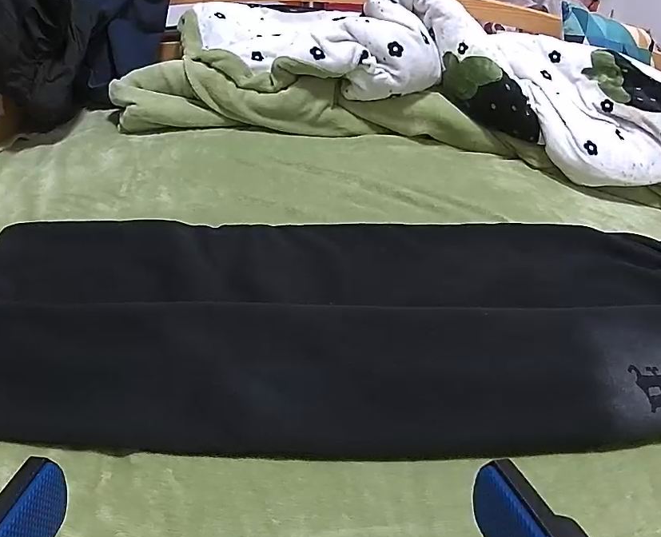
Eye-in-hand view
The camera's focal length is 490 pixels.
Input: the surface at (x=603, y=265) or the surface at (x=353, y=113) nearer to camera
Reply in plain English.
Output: Weighing the surface at (x=603, y=265) against the surface at (x=353, y=113) for camera distance, the nearer is the surface at (x=603, y=265).
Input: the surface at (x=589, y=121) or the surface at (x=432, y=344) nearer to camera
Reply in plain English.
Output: Weighing the surface at (x=589, y=121) against the surface at (x=432, y=344) for camera distance, the nearer is the surface at (x=432, y=344).
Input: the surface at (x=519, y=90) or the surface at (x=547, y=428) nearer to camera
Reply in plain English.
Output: Weighing the surface at (x=519, y=90) against the surface at (x=547, y=428) for camera distance, the nearer is the surface at (x=547, y=428).
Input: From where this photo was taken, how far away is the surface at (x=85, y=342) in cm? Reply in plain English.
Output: The z-distance from the camera to the surface at (x=85, y=342) is 36.5 centimeters.
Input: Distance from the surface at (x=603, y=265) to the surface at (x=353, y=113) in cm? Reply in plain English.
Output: Measured point to point, the surface at (x=353, y=113) and the surface at (x=603, y=265) are 48.3 centimeters apart.
